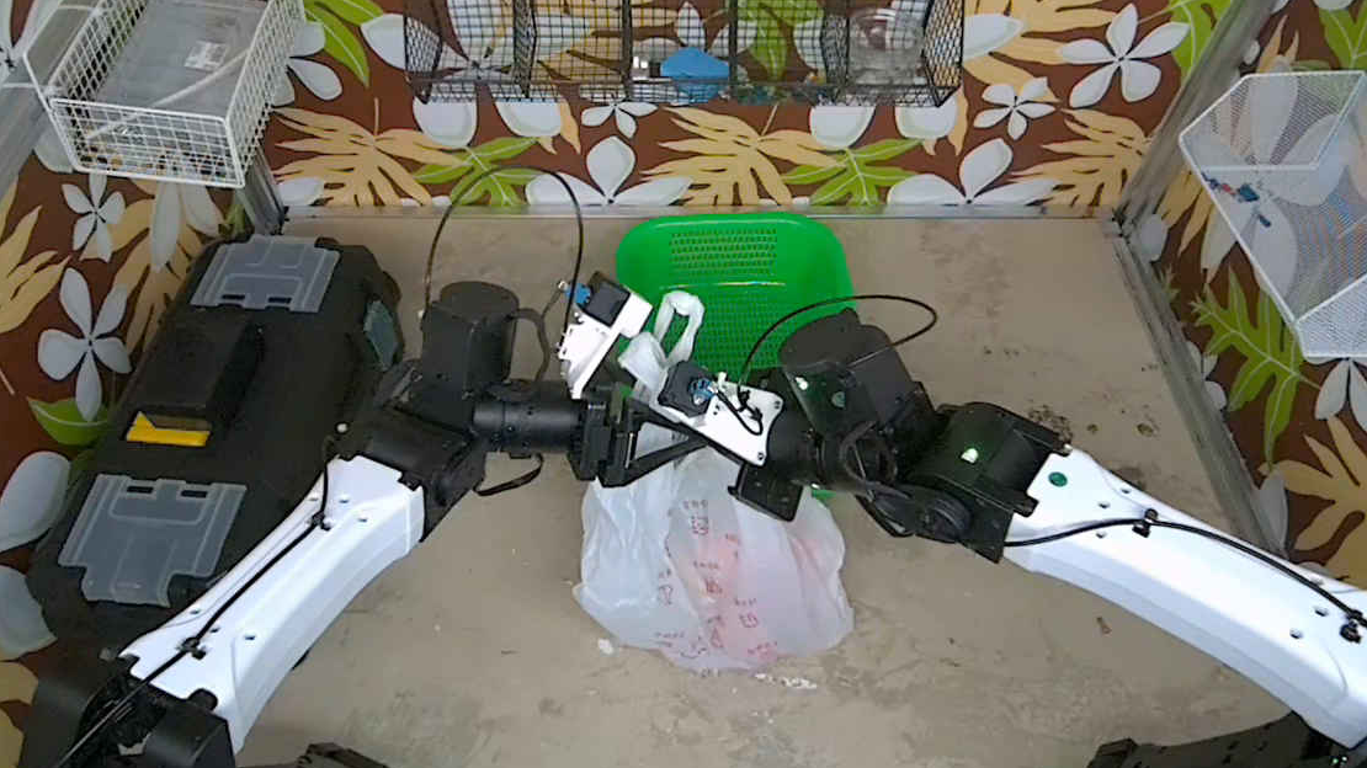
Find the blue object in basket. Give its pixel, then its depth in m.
(696, 72), 0.968 m
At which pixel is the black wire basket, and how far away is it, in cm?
(597, 4), 100.1 cm
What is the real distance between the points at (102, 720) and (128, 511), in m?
0.403
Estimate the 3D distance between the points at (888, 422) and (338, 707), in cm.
60.4
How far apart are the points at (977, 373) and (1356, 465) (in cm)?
36.4
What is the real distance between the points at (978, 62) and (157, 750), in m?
1.042
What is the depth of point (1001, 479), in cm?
51.6
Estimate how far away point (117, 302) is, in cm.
92.8
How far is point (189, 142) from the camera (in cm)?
79.0
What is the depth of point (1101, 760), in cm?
69.3
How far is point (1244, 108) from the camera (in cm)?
104.8
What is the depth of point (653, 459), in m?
0.680
